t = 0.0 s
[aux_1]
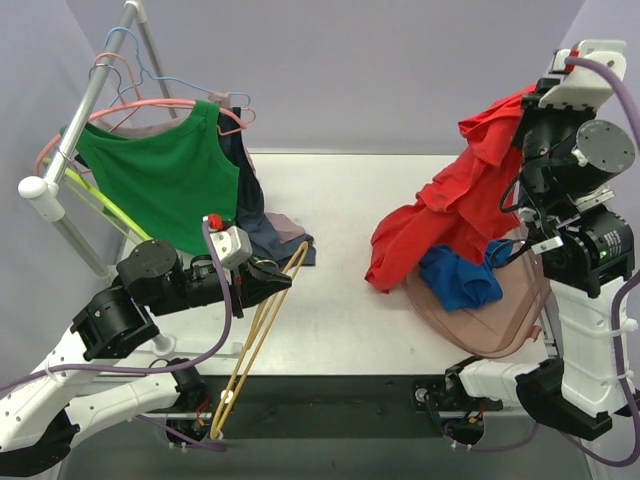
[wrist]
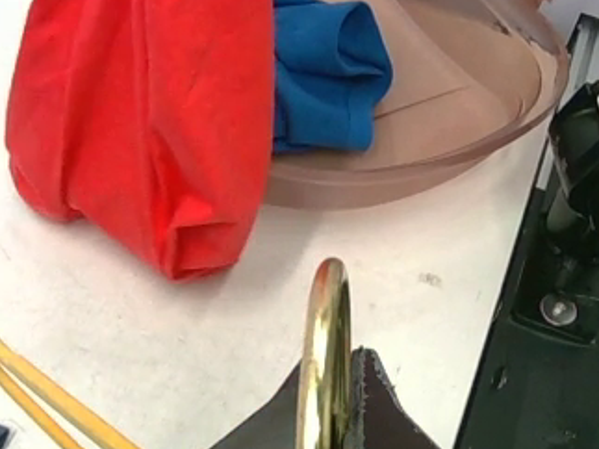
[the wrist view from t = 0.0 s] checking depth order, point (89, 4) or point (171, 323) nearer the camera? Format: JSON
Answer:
{"value": "point (89, 4)"}
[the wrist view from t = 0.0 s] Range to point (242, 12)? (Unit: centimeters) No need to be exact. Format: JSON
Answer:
{"value_cm": 42}
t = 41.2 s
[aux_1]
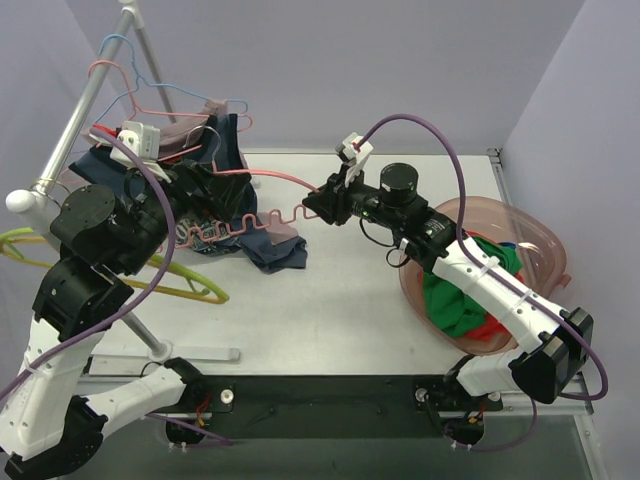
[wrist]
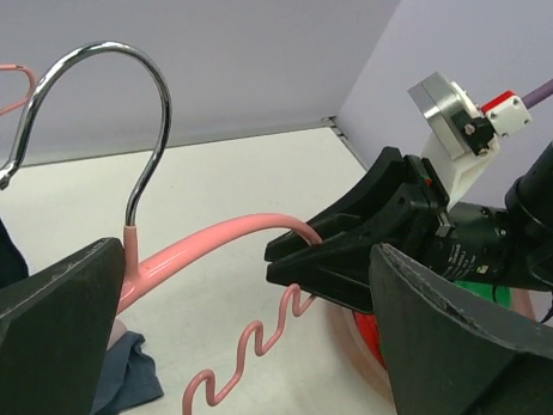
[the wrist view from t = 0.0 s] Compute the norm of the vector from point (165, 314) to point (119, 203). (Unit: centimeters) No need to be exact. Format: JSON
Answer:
{"value_cm": 9}
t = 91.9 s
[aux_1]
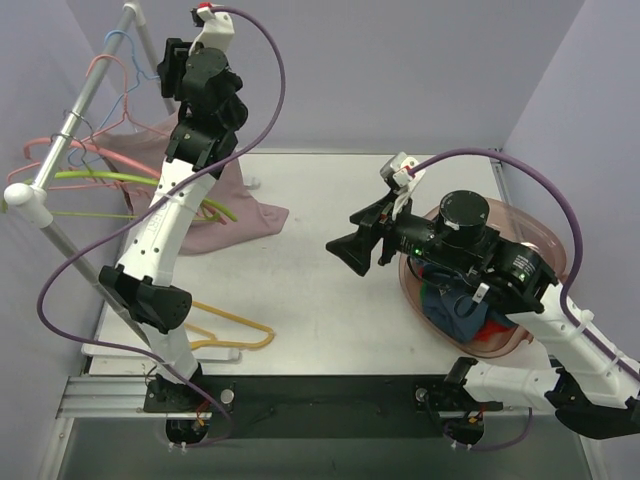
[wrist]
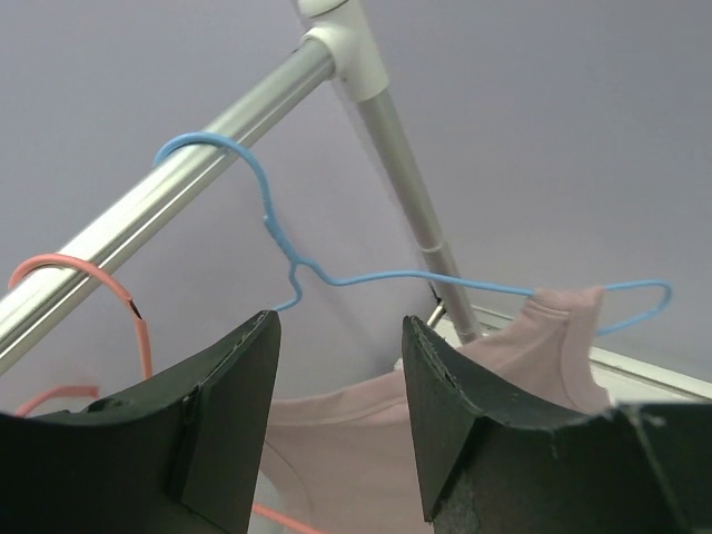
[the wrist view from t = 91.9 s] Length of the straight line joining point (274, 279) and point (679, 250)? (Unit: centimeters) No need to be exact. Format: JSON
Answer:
{"value_cm": 43}
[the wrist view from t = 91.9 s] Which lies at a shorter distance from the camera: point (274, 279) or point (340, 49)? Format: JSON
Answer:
{"value": "point (340, 49)"}
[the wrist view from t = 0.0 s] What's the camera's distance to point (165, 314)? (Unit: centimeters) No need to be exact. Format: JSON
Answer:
{"value_cm": 57}
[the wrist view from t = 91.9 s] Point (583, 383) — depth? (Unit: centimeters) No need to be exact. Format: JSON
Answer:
{"value_cm": 32}
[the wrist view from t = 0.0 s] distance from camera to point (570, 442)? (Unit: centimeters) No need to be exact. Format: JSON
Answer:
{"value_cm": 51}
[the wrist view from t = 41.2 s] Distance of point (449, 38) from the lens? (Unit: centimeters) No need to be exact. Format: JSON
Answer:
{"value_cm": 88}
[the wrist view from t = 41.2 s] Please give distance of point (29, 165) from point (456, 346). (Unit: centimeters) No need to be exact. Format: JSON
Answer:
{"value_cm": 80}
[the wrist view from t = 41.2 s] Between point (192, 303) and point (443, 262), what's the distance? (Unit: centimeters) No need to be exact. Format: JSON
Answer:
{"value_cm": 45}
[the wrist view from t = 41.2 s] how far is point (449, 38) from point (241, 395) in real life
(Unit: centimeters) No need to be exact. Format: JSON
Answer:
{"value_cm": 72}
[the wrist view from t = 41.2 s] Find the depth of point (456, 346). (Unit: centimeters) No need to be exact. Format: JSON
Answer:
{"value_cm": 8}
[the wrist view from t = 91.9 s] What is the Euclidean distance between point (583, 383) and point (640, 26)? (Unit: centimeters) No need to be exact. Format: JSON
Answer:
{"value_cm": 26}
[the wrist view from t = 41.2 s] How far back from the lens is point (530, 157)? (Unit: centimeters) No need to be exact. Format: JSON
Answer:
{"value_cm": 80}
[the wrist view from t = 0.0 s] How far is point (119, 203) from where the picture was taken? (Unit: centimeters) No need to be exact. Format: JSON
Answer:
{"value_cm": 54}
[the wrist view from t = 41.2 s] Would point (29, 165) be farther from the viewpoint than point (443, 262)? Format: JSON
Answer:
{"value": true}
